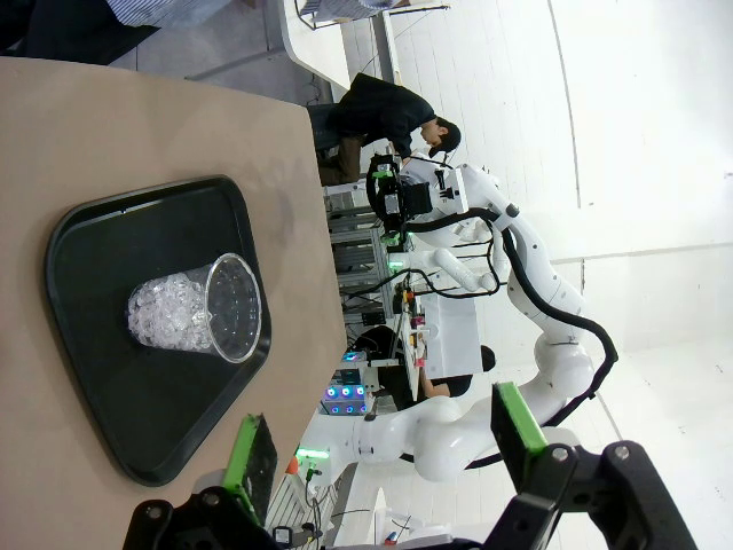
[request] How far is the tray at x=115, y=402 from me, looking through this camera?
a) 0.18 m
b) 0.11 m
c) 0.31 m
[reply] c)
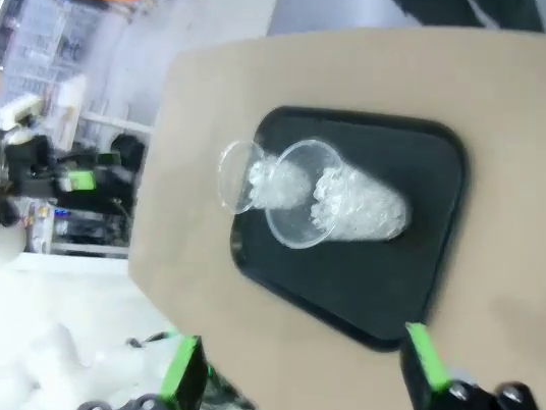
[request] How far is point x=463, y=148 from me, looking through this camera?
a) 0.35 m
b) 0.17 m
[reply] a)
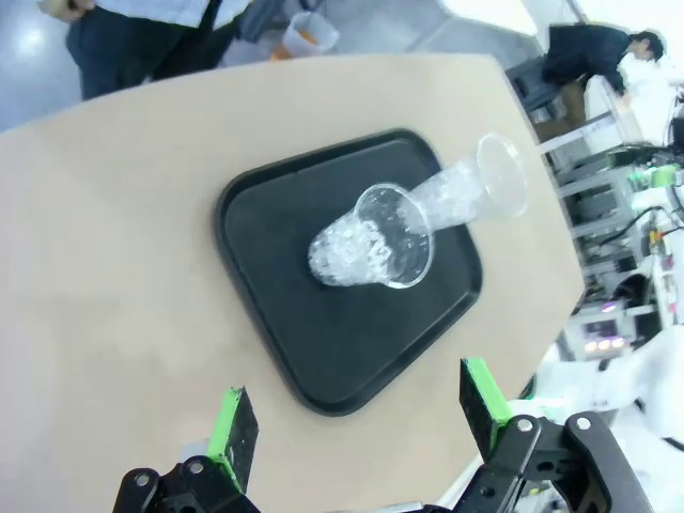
[request] How far is the taller cup at x=470, y=192 from me, looking through this camera?
a) 0.62 m
b) 0.23 m
c) 0.38 m
[reply] c)
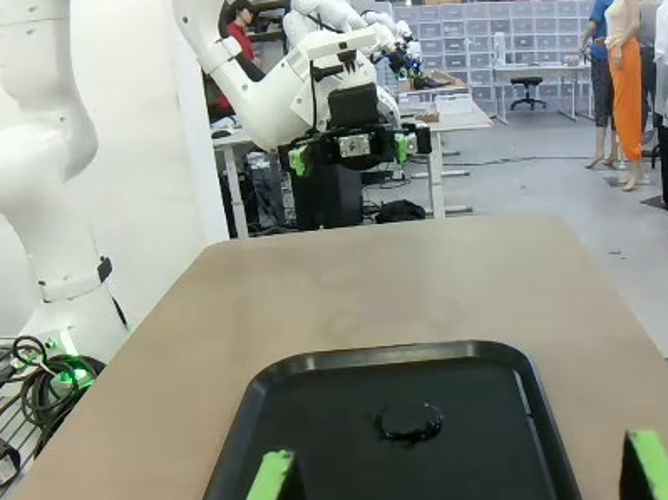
[request] How far is point x=544, y=315 from me, looking through this camera?
a) 0.61 m
b) 0.40 m
c) 0.26 m
[reply] a)
